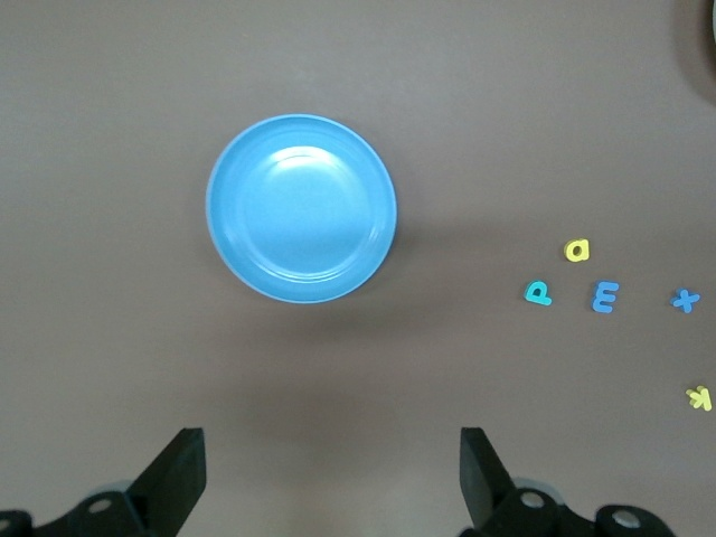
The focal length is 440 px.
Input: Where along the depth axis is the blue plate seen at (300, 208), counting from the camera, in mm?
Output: 473
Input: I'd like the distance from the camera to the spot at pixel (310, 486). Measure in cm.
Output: 56.8
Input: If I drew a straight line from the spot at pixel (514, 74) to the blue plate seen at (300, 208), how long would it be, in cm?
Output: 26.2
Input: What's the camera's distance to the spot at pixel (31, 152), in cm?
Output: 46.1
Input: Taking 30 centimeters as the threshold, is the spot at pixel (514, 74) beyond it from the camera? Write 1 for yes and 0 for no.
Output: 1
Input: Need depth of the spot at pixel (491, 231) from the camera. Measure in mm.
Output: 483
